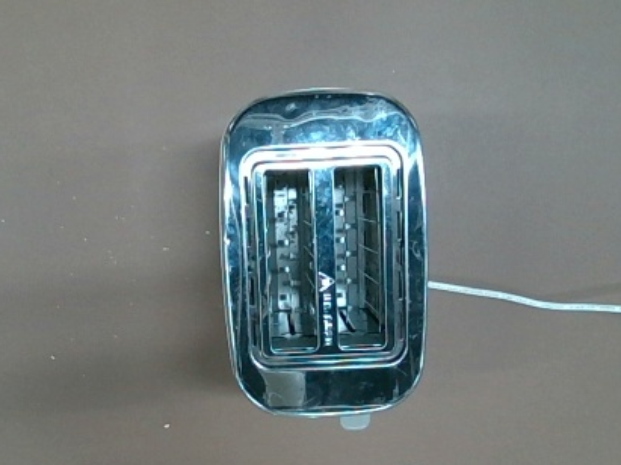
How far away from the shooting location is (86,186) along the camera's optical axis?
598 mm

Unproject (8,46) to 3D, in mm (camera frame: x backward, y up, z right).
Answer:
(-584, 191, -309)

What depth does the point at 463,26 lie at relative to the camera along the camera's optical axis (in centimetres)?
61.2

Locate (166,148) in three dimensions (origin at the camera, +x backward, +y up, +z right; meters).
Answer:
(-0.601, 0.086, -0.149)

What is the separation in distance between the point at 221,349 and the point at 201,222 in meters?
0.14

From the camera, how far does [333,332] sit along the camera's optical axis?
451mm

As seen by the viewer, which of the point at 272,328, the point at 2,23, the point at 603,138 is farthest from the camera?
the point at 603,138

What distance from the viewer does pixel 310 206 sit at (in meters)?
0.43

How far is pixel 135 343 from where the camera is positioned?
61.2 cm

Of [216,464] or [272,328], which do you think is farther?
[216,464]

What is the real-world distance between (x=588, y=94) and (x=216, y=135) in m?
0.38

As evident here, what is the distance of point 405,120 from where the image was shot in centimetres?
43.9

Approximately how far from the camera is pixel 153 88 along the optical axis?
596mm

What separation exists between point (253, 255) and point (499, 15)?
0.37m

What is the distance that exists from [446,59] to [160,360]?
43.1 centimetres

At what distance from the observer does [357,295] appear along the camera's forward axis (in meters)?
0.52

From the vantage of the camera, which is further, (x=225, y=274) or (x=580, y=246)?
(x=580, y=246)
